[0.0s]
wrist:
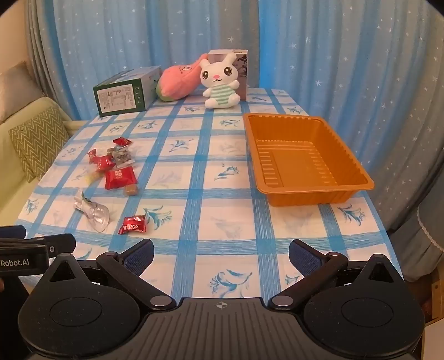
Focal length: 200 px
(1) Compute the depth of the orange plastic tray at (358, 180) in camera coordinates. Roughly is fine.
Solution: Its depth is about 32 cm.
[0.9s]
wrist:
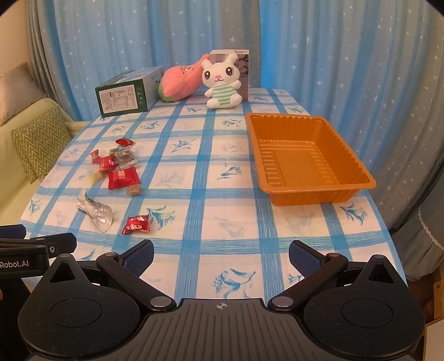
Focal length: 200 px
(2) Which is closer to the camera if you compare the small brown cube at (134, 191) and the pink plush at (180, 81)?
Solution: That would be the small brown cube.
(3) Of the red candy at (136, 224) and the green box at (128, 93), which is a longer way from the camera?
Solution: The green box is the more distant one.
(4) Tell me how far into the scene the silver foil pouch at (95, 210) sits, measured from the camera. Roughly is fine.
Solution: It's roughly 33 cm from the lens.
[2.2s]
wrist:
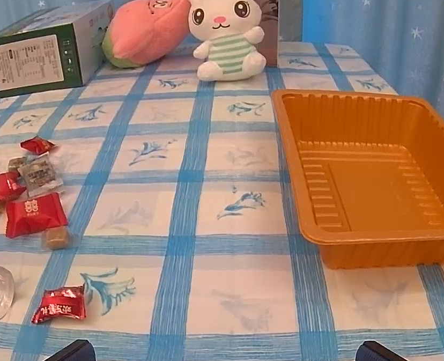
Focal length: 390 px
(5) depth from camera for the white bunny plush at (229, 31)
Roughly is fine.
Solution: Somewhere near 64 cm.
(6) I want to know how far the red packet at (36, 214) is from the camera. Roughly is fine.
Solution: I'd estimate 39 cm.
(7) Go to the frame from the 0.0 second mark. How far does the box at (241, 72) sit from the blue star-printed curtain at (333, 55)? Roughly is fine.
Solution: It's about 43 cm.
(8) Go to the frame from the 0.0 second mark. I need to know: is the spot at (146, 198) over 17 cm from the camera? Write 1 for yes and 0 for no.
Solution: 1
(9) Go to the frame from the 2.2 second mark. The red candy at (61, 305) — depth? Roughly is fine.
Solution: 30 cm or so.
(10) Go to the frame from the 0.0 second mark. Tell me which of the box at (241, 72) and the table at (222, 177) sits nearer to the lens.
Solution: The table.
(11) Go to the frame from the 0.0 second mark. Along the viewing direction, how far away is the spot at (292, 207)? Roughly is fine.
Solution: I'd say 35 cm.
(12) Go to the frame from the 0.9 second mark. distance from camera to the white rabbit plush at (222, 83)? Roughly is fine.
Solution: About 59 cm from the camera.
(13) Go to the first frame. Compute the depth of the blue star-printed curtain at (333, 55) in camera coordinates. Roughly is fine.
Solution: Close to 64 cm.
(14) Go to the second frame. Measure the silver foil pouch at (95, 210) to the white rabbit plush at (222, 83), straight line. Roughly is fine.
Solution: The distance is about 52 cm.
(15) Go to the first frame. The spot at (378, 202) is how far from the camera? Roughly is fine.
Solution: Approximately 108 cm.
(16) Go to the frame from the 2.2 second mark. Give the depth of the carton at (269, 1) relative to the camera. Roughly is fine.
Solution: 67 cm.
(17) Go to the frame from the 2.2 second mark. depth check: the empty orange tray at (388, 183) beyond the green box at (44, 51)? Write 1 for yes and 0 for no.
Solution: 0
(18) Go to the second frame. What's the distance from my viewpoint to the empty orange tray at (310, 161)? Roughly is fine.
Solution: Roughly 45 cm from the viewpoint.
